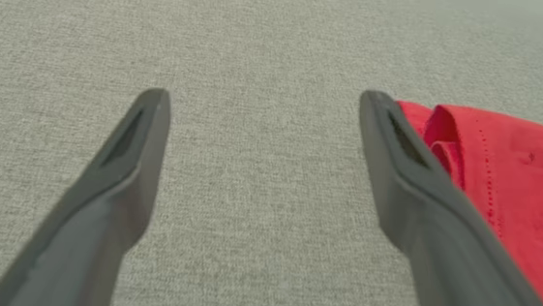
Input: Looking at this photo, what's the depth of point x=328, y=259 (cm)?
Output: Approximately 20.8 centimeters.
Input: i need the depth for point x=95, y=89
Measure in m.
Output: Estimated at 0.237 meters.
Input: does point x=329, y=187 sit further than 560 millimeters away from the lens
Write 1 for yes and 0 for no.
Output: 0
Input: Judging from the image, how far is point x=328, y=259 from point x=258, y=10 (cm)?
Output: Best guess: 19.5 centimeters.
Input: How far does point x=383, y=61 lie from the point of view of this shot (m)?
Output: That's 0.321 meters.
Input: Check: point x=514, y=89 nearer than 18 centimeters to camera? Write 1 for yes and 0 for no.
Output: 0
